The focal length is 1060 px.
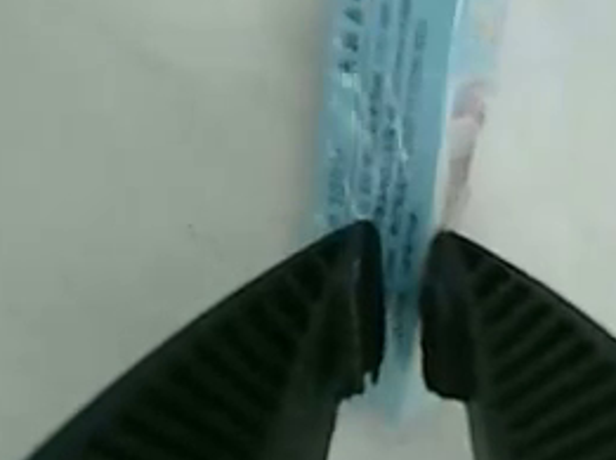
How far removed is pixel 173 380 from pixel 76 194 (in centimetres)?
5.2

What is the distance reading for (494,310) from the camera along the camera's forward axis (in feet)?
0.384

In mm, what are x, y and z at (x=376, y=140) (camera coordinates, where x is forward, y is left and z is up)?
(138, -9, 12)

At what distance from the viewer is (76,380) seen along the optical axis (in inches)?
6.41

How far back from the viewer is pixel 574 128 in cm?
13.5

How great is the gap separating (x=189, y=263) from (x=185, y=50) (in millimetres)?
30

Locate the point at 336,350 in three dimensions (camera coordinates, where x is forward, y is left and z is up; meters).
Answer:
(0.123, -0.003, -0.014)

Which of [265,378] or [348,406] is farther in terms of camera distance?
[348,406]

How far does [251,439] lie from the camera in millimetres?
102

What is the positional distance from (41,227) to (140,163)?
0.058 feet

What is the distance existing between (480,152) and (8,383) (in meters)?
0.077

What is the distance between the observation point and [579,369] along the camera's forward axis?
0.349ft

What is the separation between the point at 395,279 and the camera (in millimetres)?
142

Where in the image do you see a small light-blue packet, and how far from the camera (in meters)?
(402, 76), 0.133 meters

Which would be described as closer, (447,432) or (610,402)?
(610,402)

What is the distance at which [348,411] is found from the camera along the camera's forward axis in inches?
6.13

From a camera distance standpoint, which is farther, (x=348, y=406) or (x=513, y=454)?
(x=348, y=406)

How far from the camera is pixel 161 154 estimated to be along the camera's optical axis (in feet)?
0.488
